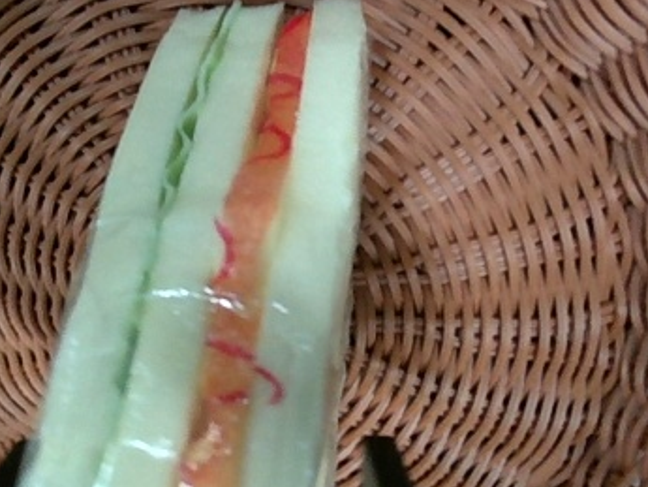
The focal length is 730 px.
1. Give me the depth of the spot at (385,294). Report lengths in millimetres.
204 millimetres.
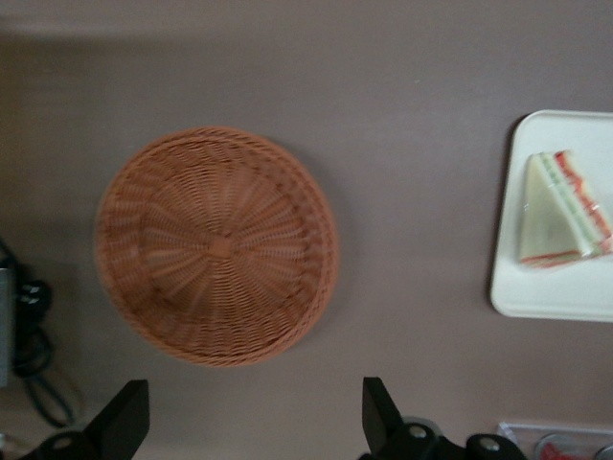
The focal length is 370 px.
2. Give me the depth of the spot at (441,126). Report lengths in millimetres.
460 millimetres.
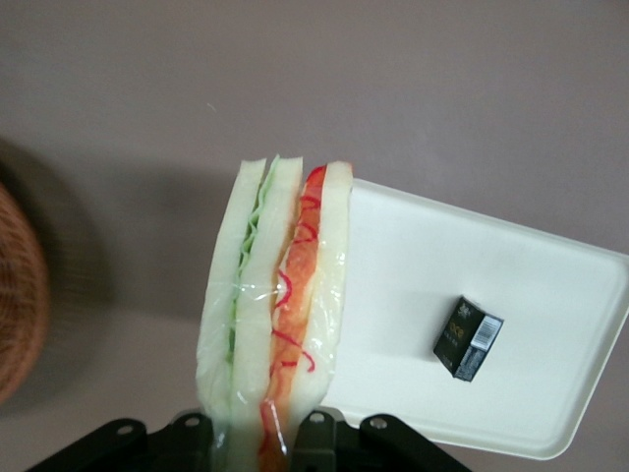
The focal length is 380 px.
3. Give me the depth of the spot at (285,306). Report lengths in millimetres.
117 millimetres.
